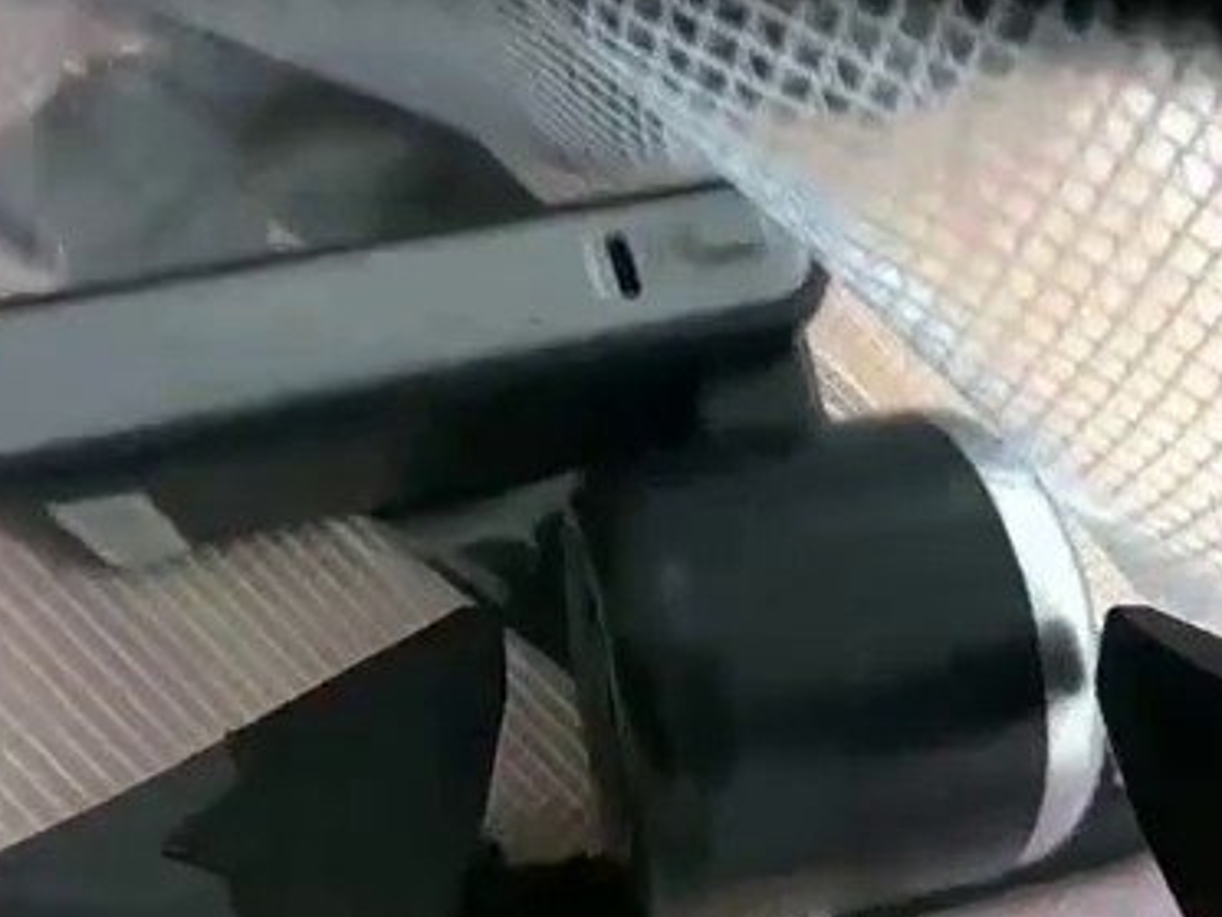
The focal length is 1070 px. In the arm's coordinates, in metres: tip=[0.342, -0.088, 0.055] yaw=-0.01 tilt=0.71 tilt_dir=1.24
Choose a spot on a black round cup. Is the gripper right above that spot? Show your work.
Black round cup: at (806, 705)
Spot straight below the gripper: (837, 657)
Gap right in the picture: about -0.005 m
Gap up in the picture: about -0.005 m
Picture right, in the arm's axes = (cos(yaw), sin(yaw)) = (cos(-0.01), sin(-0.01)) = (1.000, -0.010)
Picture up, in the arm's axes = (-sin(yaw), cos(yaw)) = (0.010, 1.000)
Move = gap right * picture right + gap up * picture up = -0.005 * (1.000, -0.010) + (-0.005) * (0.010, 1.000) = (-0.005, -0.005) m
Goal = tip + move = (0.342, -0.088) + (-0.005, -0.005) = (0.337, -0.093) m
Distance to move = sqrt((-0.005)^2 + (-0.005)^2) = 0.007 m
Lined up (within 0.02 m)? 0.007 < 0.02, so yes
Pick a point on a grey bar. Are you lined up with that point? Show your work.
Grey bar: at (346, 330)
Spot straight below the gripper: (837, 657)
Gap right in the picture: about -0.051 m
Gap up in the picture: about 0.029 m
Picture right, in the arm's axes = (cos(yaw), sin(yaw)) = (cos(-0.01), sin(-0.01)) = (1.000, -0.010)
Picture up, in the arm's axes = (-sin(yaw), cos(yaw)) = (0.010, 1.000)
Move = gap right * picture right + gap up * picture up = -0.051 * (1.000, -0.010) + 0.029 * (0.010, 1.000) = (-0.051, 0.030) m
Goal = tip + move = (0.342, -0.088) + (-0.051, 0.030) = (0.291, -0.058) m
Distance to move = sqrt((-0.051)^2 + 0.030^2) = 0.059 m
Lined up (within 0.02 m)? 0.059 >= 0.02, so no
